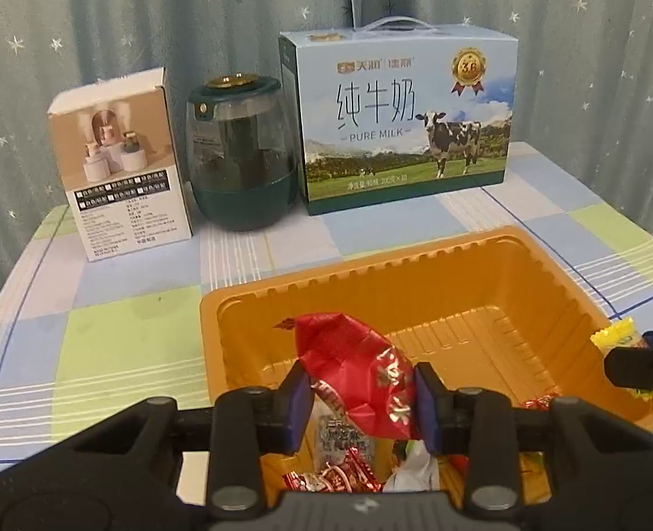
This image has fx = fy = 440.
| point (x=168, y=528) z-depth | 2 in |
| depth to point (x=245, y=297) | 13 in |
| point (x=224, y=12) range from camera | 24 in |
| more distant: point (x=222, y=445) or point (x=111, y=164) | point (x=111, y=164) |
